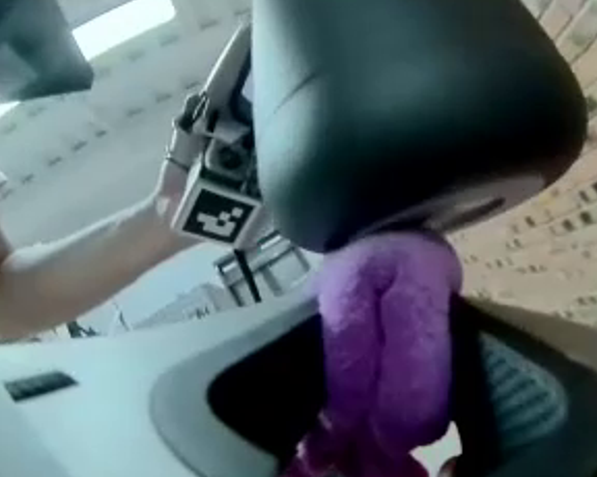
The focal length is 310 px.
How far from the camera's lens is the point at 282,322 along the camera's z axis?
9.1cm

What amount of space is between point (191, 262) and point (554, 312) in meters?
3.90

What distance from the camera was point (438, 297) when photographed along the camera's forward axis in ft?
0.31

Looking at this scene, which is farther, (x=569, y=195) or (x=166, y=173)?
(x=569, y=195)

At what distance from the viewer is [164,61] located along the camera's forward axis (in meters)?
1.85

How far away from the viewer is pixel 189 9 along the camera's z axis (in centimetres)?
160.9

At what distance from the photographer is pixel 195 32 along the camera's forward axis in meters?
1.80

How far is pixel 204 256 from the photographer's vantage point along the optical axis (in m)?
4.23

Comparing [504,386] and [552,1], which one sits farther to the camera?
[552,1]

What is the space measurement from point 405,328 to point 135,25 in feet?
5.26

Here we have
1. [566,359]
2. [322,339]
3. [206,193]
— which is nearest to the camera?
[566,359]

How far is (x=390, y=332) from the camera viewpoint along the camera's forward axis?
0.10m

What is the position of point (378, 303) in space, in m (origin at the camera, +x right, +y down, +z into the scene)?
(0.023, 0.020, 0.096)

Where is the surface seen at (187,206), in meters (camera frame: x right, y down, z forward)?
(-0.081, -0.021, 0.235)

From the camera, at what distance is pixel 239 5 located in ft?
5.68

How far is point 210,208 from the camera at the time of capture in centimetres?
23.8

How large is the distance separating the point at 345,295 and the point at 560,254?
42.97 inches

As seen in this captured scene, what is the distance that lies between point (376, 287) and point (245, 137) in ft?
0.62

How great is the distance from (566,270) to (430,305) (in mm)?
1121

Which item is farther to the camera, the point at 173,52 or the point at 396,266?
the point at 173,52

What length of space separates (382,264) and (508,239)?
3.960ft

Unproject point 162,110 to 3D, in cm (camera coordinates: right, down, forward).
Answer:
(-103.2, -86.0, 217.2)

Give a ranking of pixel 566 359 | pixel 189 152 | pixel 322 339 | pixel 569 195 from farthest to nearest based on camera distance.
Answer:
pixel 569 195, pixel 189 152, pixel 322 339, pixel 566 359
